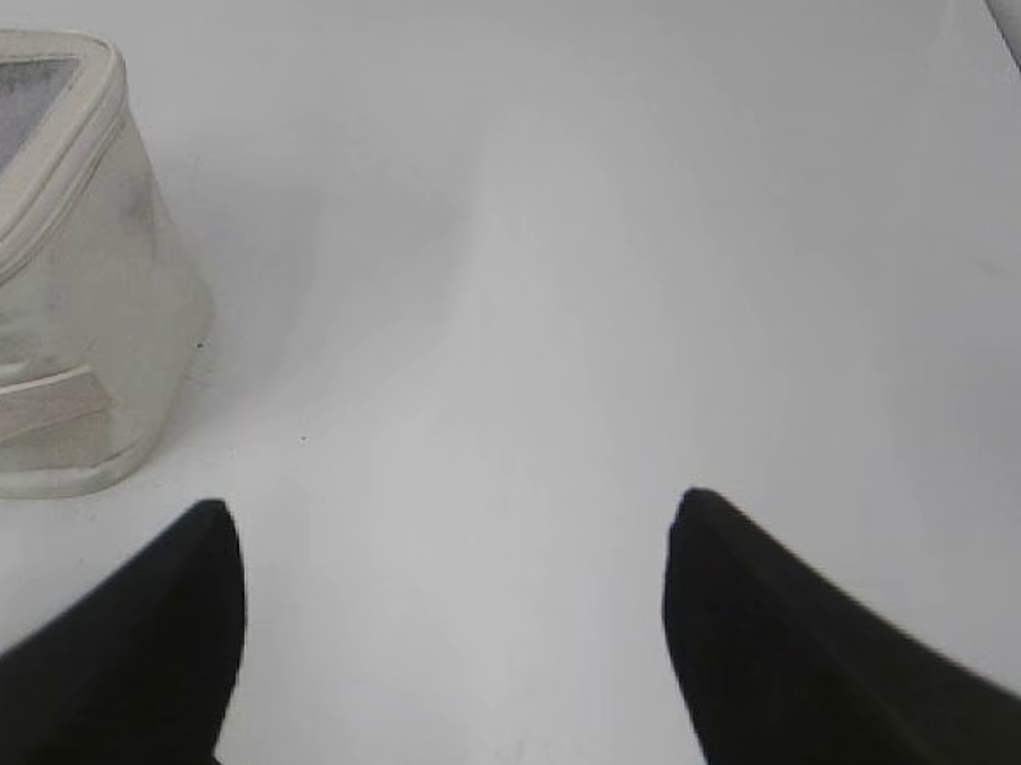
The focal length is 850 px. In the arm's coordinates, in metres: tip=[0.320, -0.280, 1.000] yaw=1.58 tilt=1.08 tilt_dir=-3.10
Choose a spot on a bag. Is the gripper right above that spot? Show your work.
Bag: pixel (35, 315)
Where the gripper would land: below the picture
Gap right in the picture ≈ -0.149 m
Gap up in the picture ≈ 0.150 m
Picture right, in the arm's axes = (cos(yaw), sin(yaw)) = (cos(1.58), sin(1.58)) = (-0.009, 1.000)
Picture up, in the arm's axes = (-sin(yaw), cos(yaw)) = (-1.000, -0.009)
Move = gap right × picture right + gap up × picture up = -0.149 × (-0.009, 1.000) + 0.150 × (-1.000, -0.009) = (-0.149, -0.150) m
New position = tip + move = (0.320, -0.280) + (-0.149, -0.150) = (0.171, -0.430) m
Length of the move = √((-0.149)² + (-0.150)²) = 0.211 m
Lined up (within 0.02 m)? 0.211 ≥ 0.02, so no
